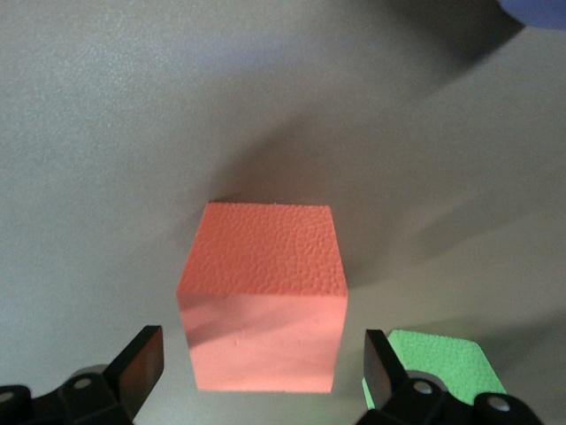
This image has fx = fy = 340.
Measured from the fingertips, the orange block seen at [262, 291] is 5.8 cm away.
